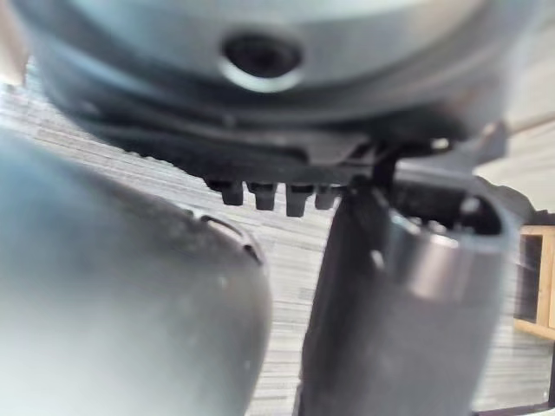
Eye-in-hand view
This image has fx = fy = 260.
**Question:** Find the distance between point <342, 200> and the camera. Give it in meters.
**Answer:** 0.058

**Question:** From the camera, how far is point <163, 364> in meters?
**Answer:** 0.068

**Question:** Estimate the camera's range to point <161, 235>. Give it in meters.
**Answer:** 0.065

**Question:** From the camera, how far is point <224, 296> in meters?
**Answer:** 0.091

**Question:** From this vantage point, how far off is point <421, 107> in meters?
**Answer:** 0.048

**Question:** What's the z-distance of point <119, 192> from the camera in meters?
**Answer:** 0.061

